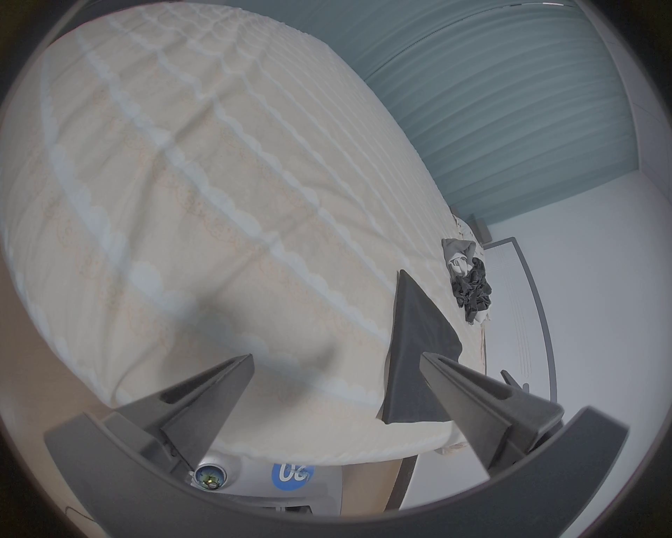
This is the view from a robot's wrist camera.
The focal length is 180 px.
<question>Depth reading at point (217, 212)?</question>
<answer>~11.6 cm</answer>
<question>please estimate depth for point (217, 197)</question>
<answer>~11.8 cm</answer>
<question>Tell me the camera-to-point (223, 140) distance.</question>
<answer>~12.8 cm</answer>
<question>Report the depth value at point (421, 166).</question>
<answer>~91.3 cm</answer>
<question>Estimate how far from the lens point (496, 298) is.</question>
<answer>~102.1 cm</answer>
